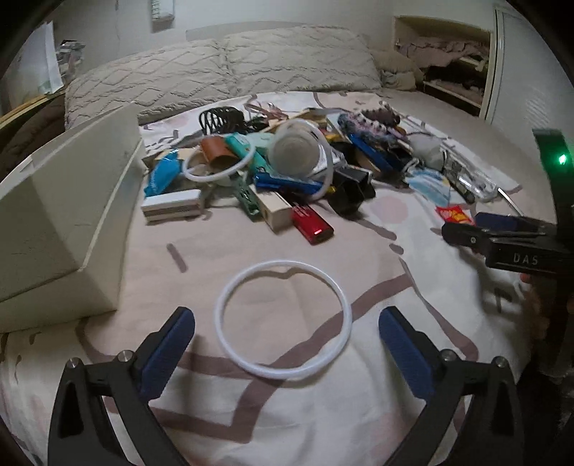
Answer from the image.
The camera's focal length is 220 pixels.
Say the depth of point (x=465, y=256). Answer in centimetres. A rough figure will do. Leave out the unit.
14
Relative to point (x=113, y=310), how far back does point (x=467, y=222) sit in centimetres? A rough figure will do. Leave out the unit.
5
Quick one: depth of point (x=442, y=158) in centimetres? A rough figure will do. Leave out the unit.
22
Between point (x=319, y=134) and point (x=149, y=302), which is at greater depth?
point (x=319, y=134)
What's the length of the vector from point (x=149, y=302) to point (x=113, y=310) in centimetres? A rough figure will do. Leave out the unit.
3
